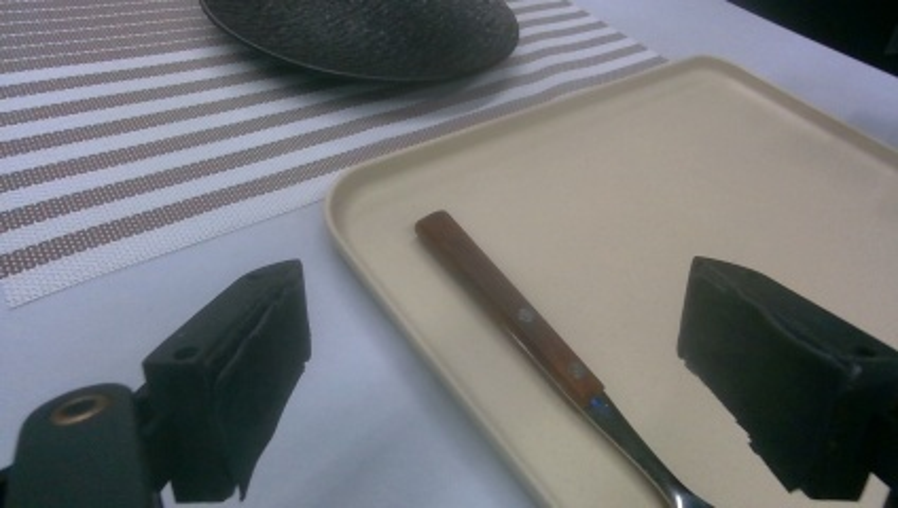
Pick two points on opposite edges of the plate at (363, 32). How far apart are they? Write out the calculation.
Real span ≈ 17.4 cm
Edge pixels: (240, 41), (517, 41)
Span in pixels = 517 - 240 = 277 px
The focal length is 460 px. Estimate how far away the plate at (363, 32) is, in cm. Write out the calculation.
Distance = focal length · real span / span in pixels = 460 · 17.4 / 277 = 28.9 cm
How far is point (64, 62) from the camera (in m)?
0.245
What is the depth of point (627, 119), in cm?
30.9
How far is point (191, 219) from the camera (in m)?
0.194
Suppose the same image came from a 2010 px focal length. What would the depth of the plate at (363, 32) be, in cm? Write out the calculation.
Distance = focal length · real span / span in pixels = 2010 · 17.4 / 277 = 126.3 cm
